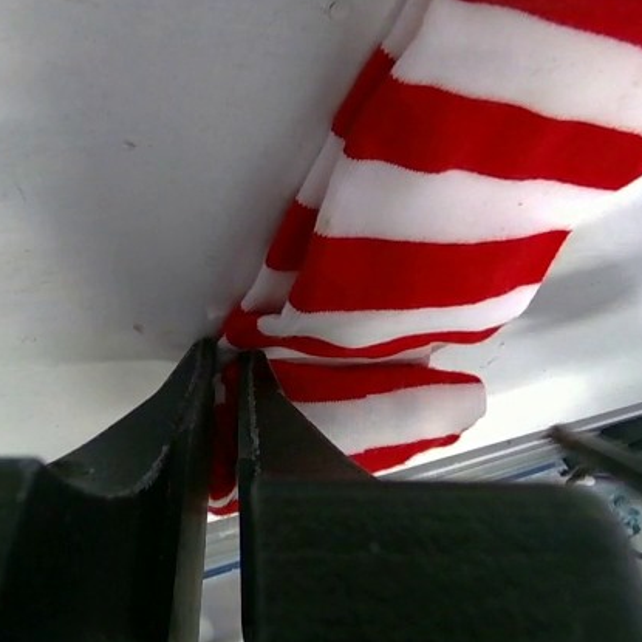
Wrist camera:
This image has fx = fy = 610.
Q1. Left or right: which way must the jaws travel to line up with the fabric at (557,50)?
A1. Right

